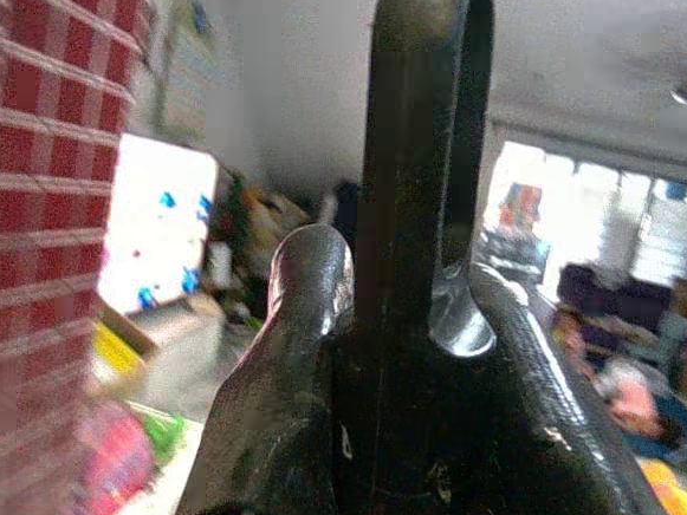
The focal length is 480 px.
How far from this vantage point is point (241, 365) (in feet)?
0.215

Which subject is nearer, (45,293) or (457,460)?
(457,460)

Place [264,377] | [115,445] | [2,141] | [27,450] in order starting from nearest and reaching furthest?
[264,377]
[2,141]
[27,450]
[115,445]

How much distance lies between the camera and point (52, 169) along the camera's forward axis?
421mm

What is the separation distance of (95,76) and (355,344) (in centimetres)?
47.4

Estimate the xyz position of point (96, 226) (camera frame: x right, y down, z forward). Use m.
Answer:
(-0.249, -0.031, 0.494)

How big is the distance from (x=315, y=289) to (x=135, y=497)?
0.943 m

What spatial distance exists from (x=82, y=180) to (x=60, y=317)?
0.135 m

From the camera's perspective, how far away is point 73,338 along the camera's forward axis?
501 mm

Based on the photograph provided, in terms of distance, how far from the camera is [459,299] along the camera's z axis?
0.065 metres

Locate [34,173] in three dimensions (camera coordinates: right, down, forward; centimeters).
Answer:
(-25.3, -6.9, 40.4)

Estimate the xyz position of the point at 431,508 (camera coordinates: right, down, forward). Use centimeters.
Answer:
(1.2, 3.3, 6.3)

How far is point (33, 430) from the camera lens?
0.477 meters

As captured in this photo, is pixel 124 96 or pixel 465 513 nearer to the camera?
pixel 465 513

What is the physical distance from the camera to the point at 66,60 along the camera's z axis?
40.6cm

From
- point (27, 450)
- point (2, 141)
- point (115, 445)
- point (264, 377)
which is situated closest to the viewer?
point (264, 377)

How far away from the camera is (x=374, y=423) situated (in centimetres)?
6.1

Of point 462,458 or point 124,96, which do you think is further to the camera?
point 124,96

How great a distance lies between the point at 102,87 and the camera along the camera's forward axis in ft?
1.488

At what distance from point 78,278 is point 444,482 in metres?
0.507

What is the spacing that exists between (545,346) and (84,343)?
1.820ft

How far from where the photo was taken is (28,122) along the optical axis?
386 mm
